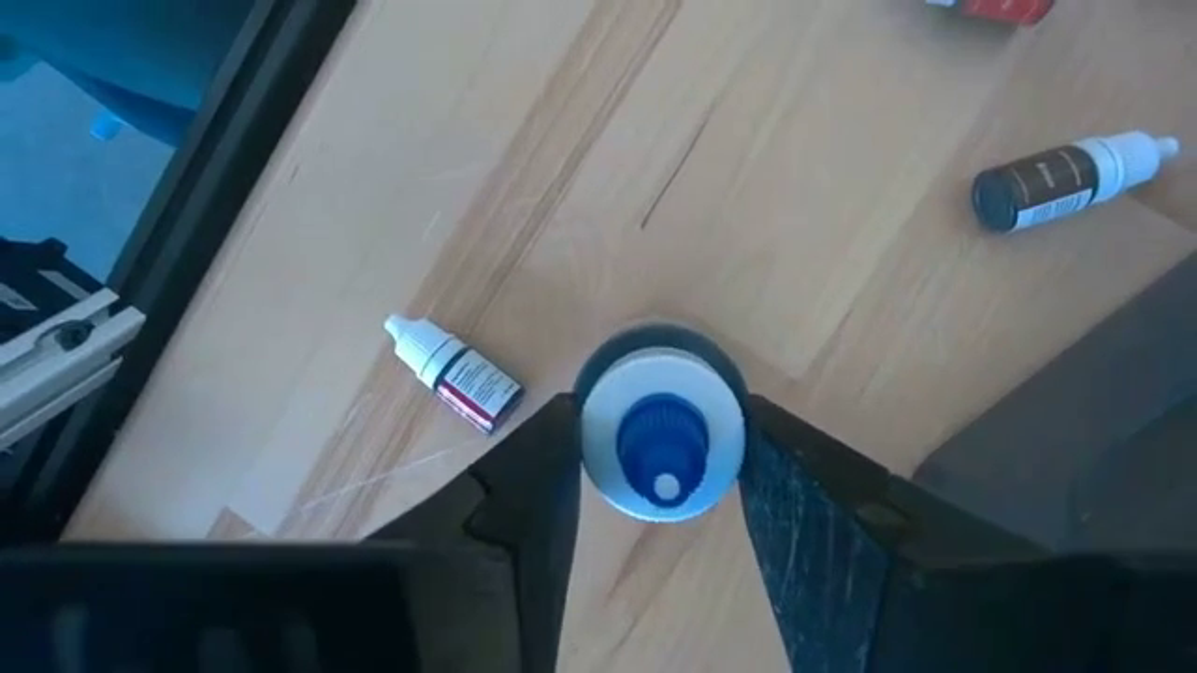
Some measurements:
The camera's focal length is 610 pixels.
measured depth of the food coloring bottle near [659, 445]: 0.090 m.
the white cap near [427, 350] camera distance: 0.184 m.
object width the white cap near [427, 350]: 0.015 m.
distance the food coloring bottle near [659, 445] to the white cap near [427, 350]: 0.112 m.
